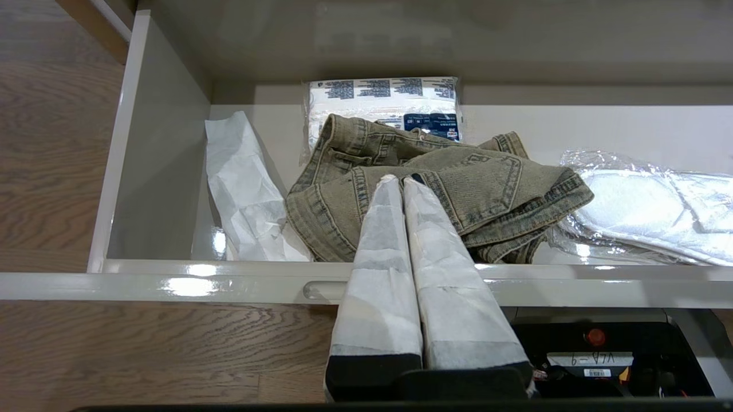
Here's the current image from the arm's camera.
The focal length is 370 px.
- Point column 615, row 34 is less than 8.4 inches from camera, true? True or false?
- false
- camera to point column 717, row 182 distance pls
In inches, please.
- It's 17.8 inches away.
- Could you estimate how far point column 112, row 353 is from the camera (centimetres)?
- 83.9 centimetres, roughly.
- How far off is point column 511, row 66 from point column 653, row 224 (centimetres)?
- It comes to 25.5 centimetres.
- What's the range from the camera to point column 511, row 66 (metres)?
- The depth is 0.479 metres.
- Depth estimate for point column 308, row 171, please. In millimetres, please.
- Approximately 476 millimetres.
